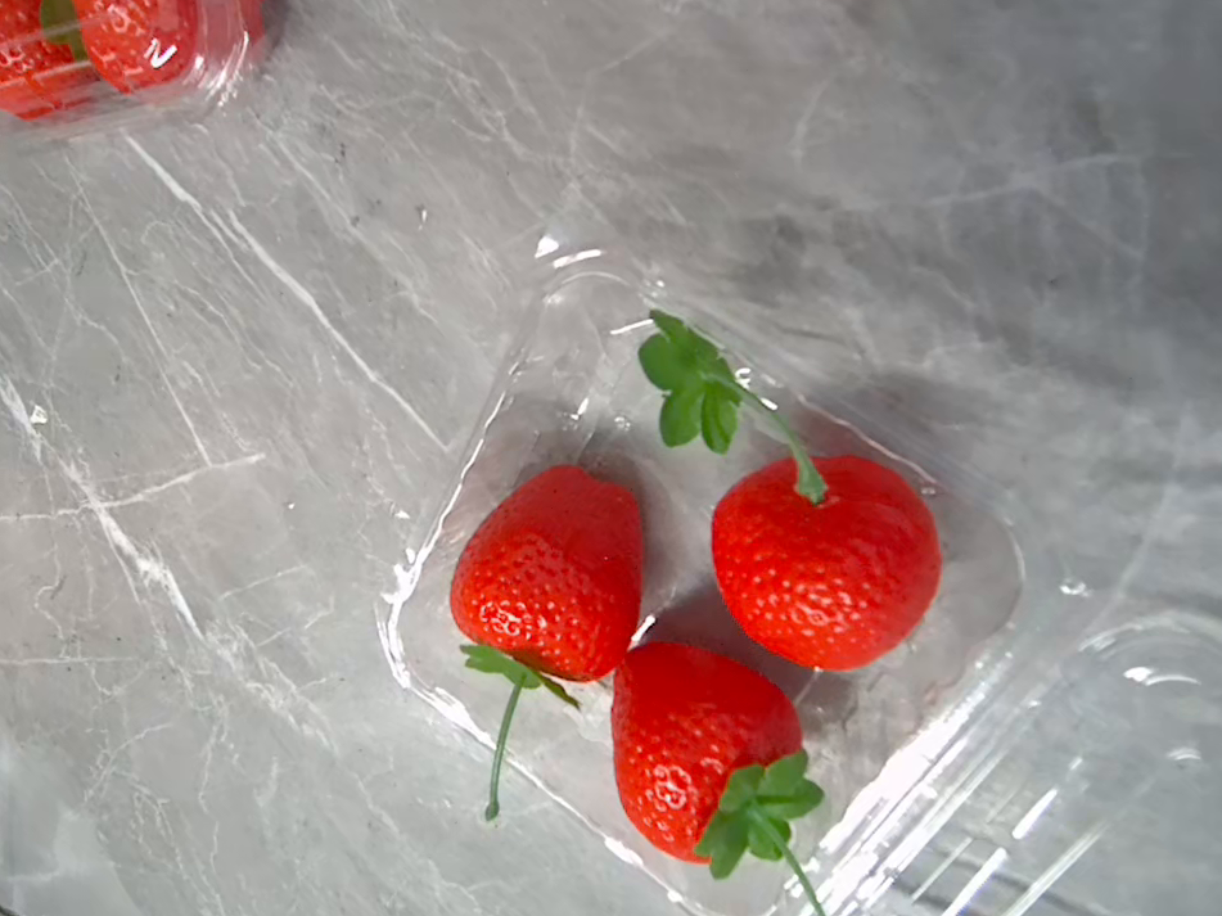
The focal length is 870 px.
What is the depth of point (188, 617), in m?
0.266
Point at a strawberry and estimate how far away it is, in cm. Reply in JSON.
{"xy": [546, 595], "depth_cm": 17.4}
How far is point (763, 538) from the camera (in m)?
0.156
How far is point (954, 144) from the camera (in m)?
0.156
